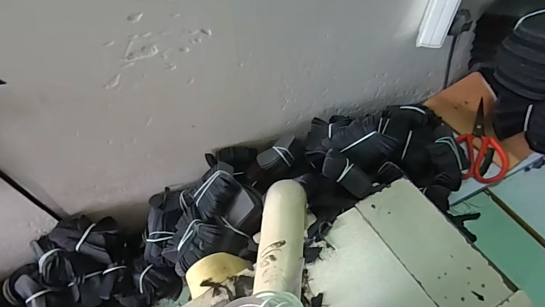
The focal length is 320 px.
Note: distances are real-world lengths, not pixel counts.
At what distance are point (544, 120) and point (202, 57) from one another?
58.5 cm

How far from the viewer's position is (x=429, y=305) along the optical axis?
34.7cm

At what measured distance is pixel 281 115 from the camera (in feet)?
1.746

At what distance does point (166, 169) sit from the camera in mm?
505

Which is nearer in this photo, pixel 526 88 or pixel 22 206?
pixel 22 206

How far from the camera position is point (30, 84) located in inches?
12.94

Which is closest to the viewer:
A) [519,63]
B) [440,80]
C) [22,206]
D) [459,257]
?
[459,257]

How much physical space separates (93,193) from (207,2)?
31.6 cm

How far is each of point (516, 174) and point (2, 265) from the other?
2.865ft

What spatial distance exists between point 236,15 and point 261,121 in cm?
18.6

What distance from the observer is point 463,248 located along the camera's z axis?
38.0cm

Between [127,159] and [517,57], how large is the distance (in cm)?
62.3

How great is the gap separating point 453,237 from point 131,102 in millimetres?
426

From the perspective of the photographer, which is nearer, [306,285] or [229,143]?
[306,285]

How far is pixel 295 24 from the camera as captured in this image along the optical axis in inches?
16.50

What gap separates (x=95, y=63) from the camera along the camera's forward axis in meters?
0.345

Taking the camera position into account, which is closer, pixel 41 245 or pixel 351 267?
pixel 351 267

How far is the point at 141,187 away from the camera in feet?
1.660

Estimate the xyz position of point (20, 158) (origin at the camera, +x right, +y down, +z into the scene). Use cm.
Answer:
(-28.9, 0.6, 37.6)

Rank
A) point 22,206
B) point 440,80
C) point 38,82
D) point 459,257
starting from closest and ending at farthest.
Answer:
point 38,82
point 459,257
point 22,206
point 440,80

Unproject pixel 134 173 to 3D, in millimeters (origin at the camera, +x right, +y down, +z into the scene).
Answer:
(-203, 29, 479)

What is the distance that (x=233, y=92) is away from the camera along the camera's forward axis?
1.486ft

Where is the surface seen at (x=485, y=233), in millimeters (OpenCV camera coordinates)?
(355, 133, 530)
